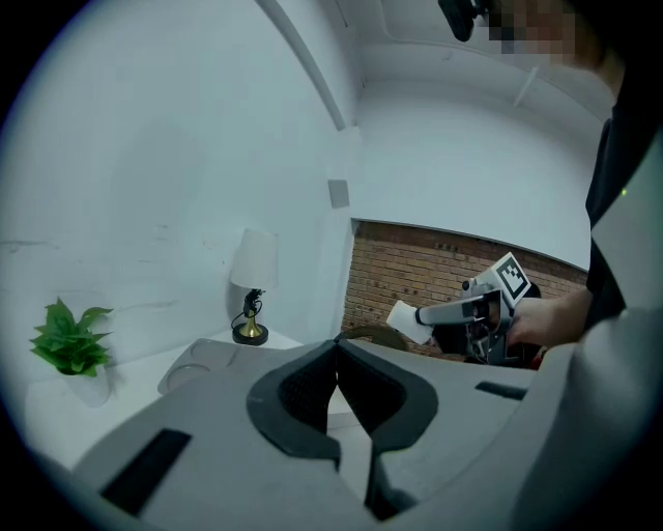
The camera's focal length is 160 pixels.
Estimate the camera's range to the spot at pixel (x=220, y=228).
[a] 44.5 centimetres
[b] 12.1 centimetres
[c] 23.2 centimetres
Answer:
a
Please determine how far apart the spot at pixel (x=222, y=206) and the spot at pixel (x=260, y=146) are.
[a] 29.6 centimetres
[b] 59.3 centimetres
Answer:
a
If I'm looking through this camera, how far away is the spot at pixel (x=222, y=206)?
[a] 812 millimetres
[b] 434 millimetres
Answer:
b
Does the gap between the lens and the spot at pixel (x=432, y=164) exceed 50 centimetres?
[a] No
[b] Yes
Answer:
b
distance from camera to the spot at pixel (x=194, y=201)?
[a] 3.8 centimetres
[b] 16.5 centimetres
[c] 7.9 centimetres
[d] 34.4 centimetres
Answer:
d
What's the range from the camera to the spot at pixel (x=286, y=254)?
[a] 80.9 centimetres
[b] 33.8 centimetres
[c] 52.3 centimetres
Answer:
a
